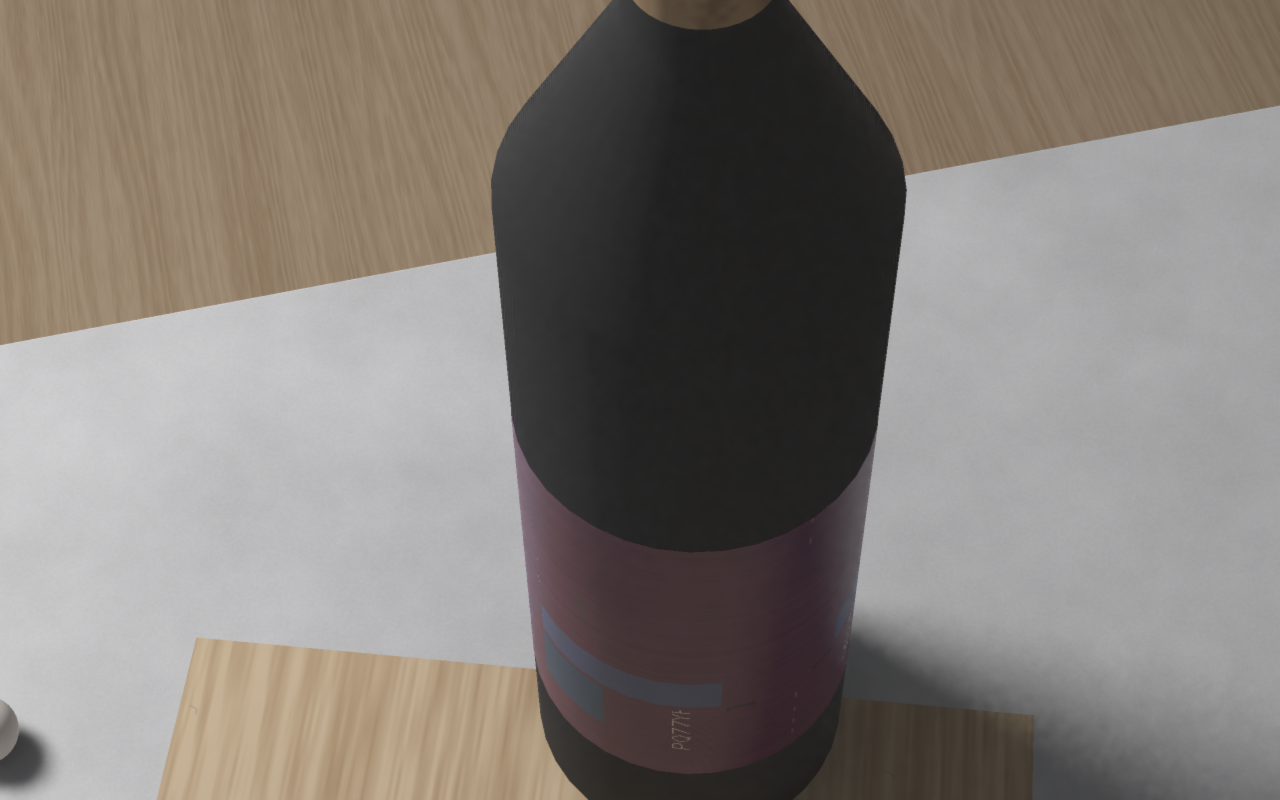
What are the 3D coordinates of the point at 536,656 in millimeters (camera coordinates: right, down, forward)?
(-28, 70, 647)

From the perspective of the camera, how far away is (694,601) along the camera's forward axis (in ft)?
1.824

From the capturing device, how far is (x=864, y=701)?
689 millimetres

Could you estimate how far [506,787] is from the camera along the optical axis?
674mm

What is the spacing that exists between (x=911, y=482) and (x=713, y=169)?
0.293 m

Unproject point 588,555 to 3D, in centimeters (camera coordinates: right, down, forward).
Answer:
(-1.2, 3.7, 55.4)

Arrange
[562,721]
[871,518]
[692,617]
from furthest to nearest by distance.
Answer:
1. [871,518]
2. [562,721]
3. [692,617]

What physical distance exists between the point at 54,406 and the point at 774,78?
372 mm

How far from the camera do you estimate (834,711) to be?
65.9cm

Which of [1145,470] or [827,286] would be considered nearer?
[827,286]

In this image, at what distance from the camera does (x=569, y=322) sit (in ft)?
1.578

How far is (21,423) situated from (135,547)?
0.204 ft

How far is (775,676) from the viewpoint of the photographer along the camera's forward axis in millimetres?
597

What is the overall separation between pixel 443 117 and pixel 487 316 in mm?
1096

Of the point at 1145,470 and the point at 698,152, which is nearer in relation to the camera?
the point at 698,152

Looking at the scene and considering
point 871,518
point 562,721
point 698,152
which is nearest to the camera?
point 698,152

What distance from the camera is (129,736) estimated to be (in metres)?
0.685

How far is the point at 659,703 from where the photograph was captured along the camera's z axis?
601mm

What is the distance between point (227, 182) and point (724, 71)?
4.610ft

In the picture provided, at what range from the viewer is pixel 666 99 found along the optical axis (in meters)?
0.450

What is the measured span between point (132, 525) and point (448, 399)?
0.106m

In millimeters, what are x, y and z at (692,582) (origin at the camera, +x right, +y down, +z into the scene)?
(12, 42, 549)
